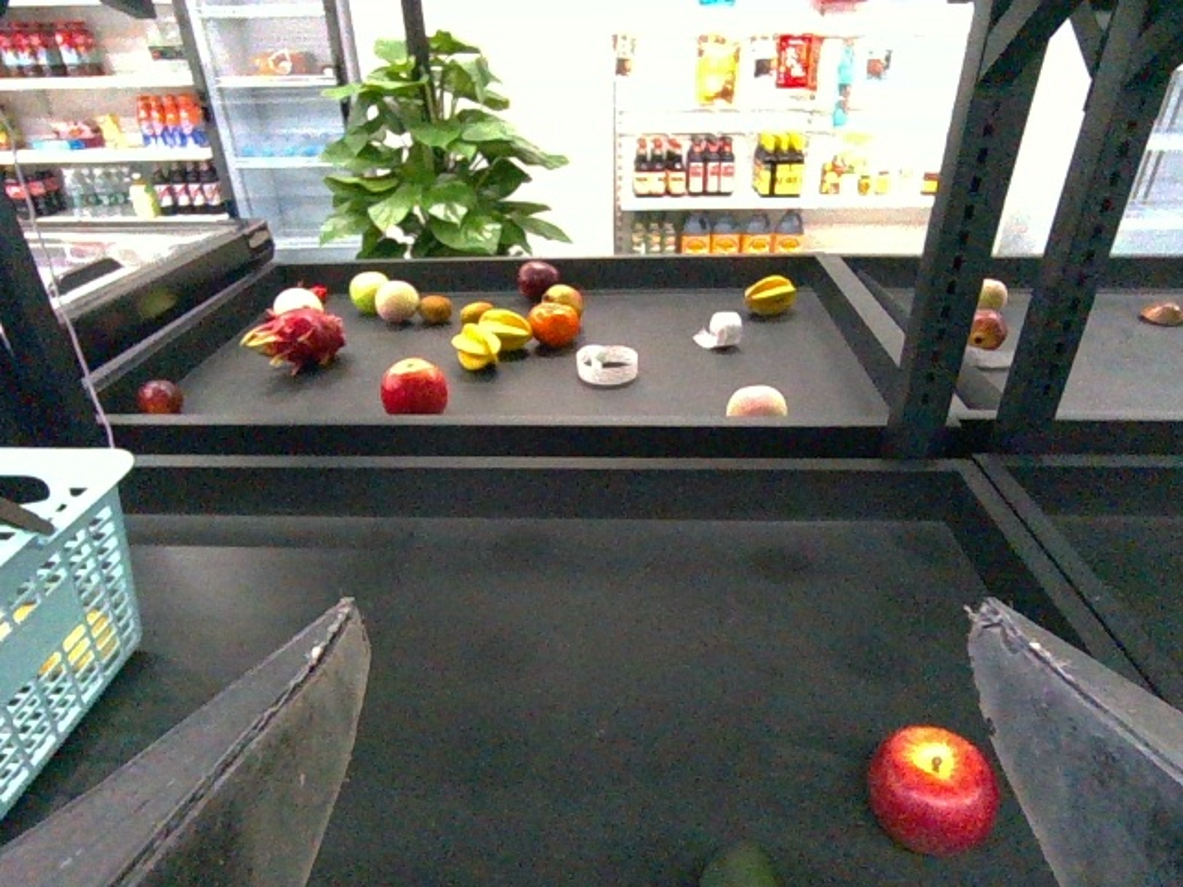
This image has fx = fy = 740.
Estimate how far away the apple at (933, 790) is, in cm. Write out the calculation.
Real span ≈ 8.1 cm
Opposite edges: (933, 727), (933, 854)
Span in pixels = 854 - 727 = 127 px
Distance from the camera = focal length · real span / span in pixels = 740 · 8.1 / 127 = 47.2 cm
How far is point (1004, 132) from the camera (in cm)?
65.7
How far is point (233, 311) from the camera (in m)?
1.380
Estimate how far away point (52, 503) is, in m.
0.548
